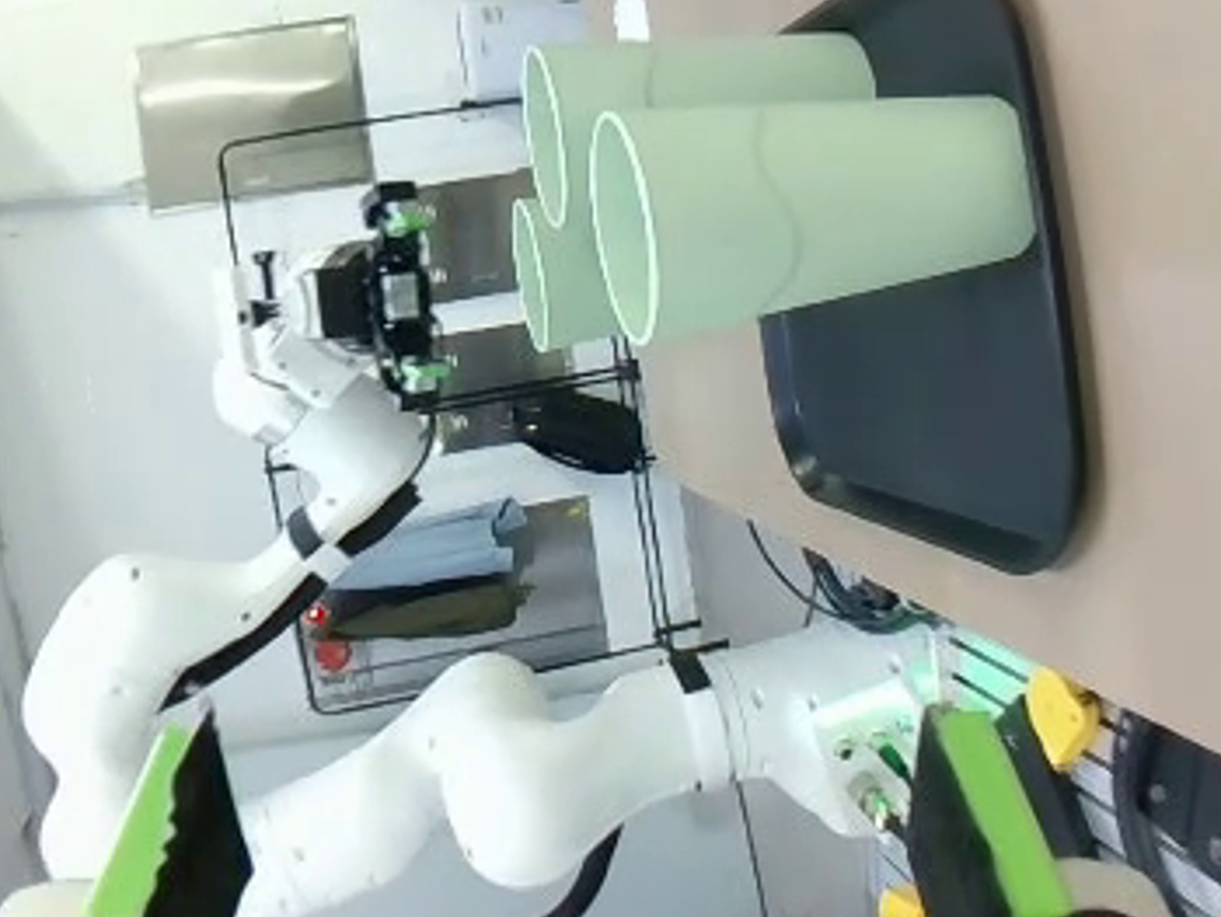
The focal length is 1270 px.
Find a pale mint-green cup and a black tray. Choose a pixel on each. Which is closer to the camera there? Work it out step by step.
Pale mint-green cup: pixel (737, 217), depth ≈ 42.1 cm
Black tray: pixel (926, 395), depth ≈ 58.3 cm
Comparison: 42.1 < 58.3
Closer to the camera: pale mint-green cup
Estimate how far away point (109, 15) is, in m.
4.18
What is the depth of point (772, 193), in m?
0.42
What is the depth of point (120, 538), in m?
4.25
